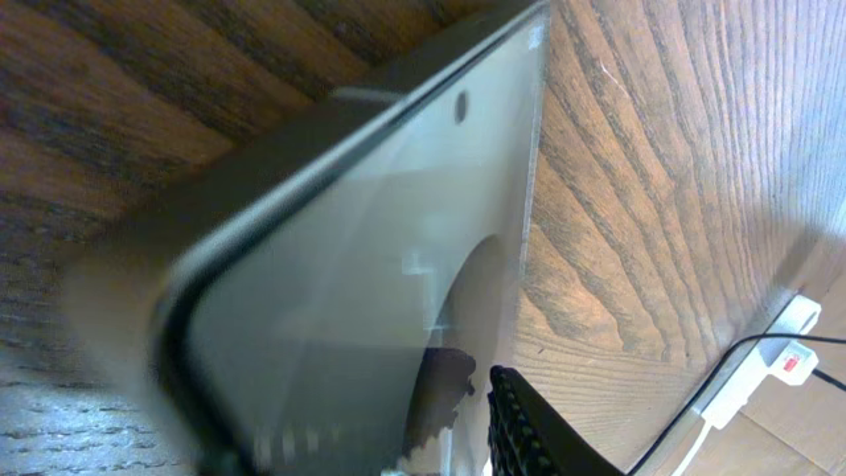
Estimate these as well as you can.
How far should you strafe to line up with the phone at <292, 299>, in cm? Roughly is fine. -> 2 cm left.
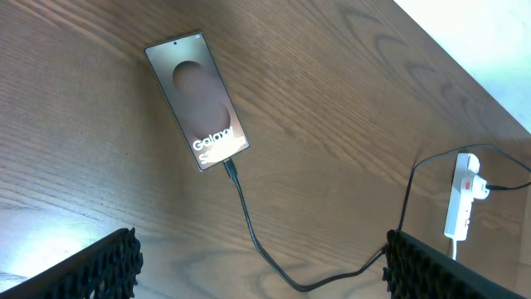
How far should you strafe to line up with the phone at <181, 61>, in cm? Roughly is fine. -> 11 cm left.
